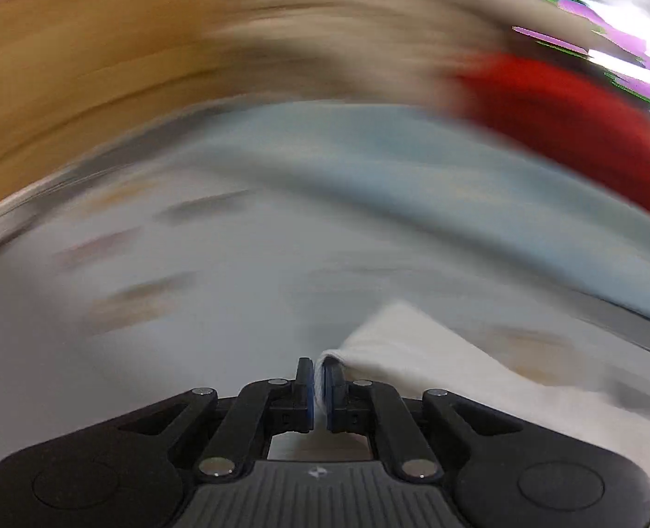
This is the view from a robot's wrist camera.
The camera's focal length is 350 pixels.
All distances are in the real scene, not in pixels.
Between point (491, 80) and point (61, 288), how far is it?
715 millimetres.

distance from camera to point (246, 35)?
697 millimetres.

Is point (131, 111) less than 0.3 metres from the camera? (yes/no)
No.

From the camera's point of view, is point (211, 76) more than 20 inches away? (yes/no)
Yes.

